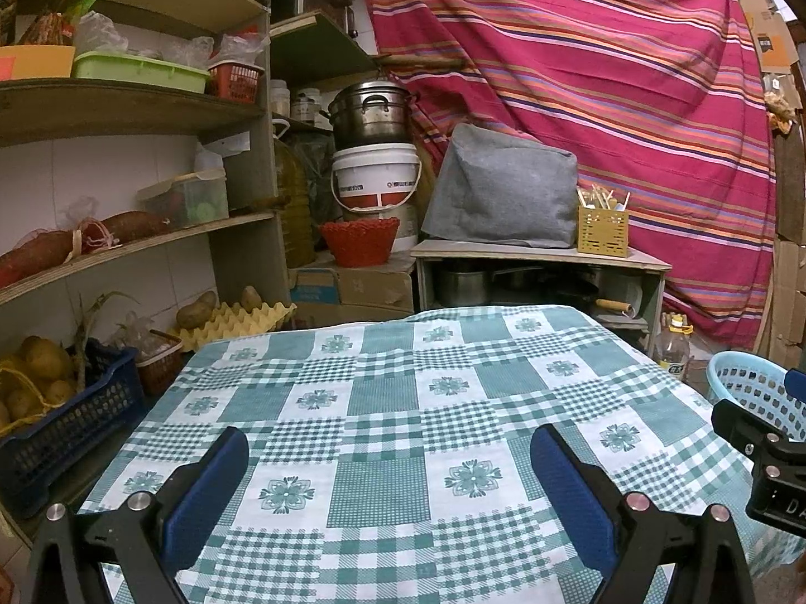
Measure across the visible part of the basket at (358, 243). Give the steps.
Real size ≈ 18.2 cm
Opposite edges: (328, 245), (393, 241)
Apparent size = sqrt((393 - 328)^2 + (245 - 241)^2) = 65 px
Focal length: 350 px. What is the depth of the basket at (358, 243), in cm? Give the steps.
Depth = focal length * real size / apparent size = 350 * 18.2 / 65 = 98.0 cm
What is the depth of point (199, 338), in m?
0.741
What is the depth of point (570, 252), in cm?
83.2
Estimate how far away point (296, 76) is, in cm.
103.1
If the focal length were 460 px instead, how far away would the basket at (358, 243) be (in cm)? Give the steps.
Depth = focal length * real size / apparent size = 460 * 18.2 / 65 = 128.8 cm
